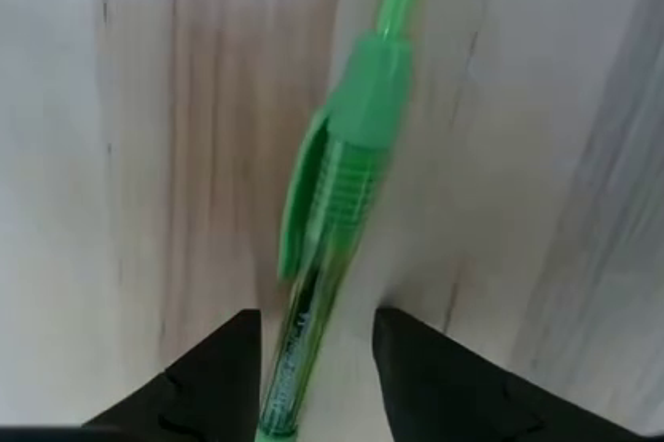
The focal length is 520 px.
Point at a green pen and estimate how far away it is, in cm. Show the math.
Pixel: (338, 191)
Edges: (281, 222), (355, 246)
Size in pixels = √((355 − 281)² + (246 − 222)²) = 78 px
Actual size ≈ 1.5 cm
Distance from the camera = focal length × actual size ÷ size in pixels = 520 × 1.5 ÷ 78 = 10.0 cm
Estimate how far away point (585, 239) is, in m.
0.091
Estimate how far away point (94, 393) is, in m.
0.133
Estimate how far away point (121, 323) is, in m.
0.121
